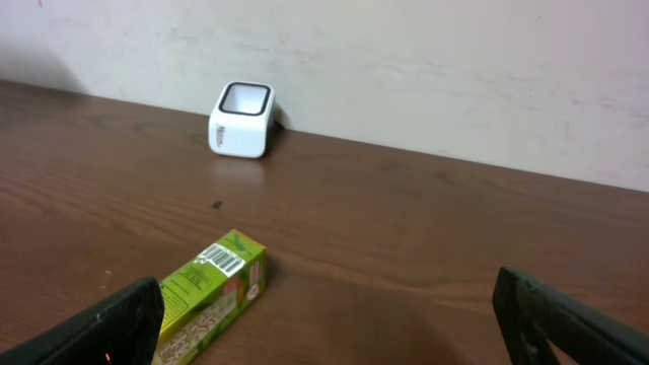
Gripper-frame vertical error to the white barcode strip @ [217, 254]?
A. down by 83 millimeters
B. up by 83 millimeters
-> A
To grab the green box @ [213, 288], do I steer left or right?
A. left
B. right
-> A
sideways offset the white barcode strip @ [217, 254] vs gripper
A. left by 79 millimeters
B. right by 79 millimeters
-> A
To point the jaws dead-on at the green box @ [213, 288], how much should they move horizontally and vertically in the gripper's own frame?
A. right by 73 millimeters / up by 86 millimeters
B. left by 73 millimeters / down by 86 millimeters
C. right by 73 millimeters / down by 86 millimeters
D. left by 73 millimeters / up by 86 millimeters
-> B
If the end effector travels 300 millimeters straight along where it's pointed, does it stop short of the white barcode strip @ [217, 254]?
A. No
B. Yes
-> A
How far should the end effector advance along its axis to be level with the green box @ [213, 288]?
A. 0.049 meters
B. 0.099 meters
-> B
